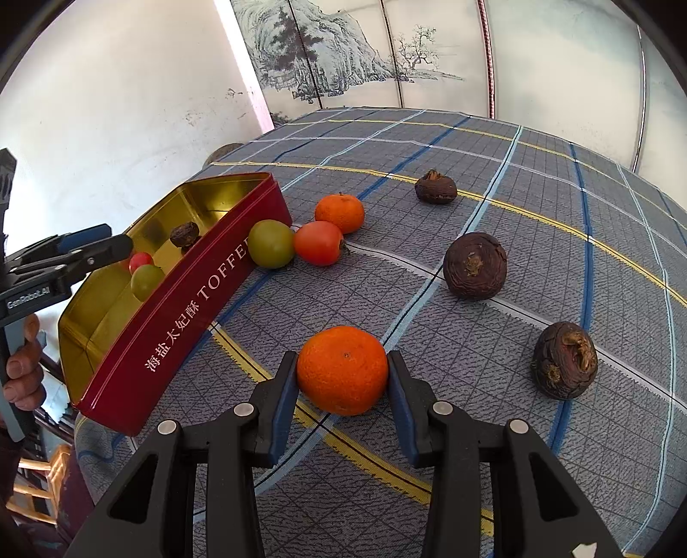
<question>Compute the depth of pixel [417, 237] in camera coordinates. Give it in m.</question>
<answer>0.186 m</answer>
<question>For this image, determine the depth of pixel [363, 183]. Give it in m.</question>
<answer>0.254 m</answer>
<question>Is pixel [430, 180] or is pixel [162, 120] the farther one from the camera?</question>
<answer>pixel [162, 120]</answer>
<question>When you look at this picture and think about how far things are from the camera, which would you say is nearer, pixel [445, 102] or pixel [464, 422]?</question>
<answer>pixel [464, 422]</answer>
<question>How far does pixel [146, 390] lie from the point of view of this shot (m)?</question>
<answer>0.128 m</answer>
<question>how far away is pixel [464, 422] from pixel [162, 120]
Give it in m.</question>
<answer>1.796 m</answer>
